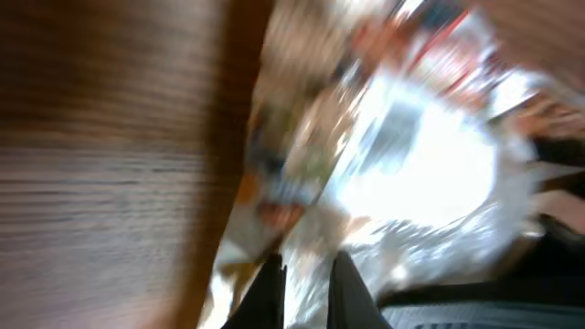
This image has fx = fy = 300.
How far back from the lens is the point at column 71, row 15?
Answer: 7.2cm.
What depth would a depth sensor at the camera report for the point at column 430, row 294?
Answer: 11.8cm.
Along the viewing direction, how far away is the point at column 345, row 19?
Answer: 10.2cm.
Tell me how far into the scene the point at column 304, row 111 sits, measured from the camera.
Answer: 10.2cm.
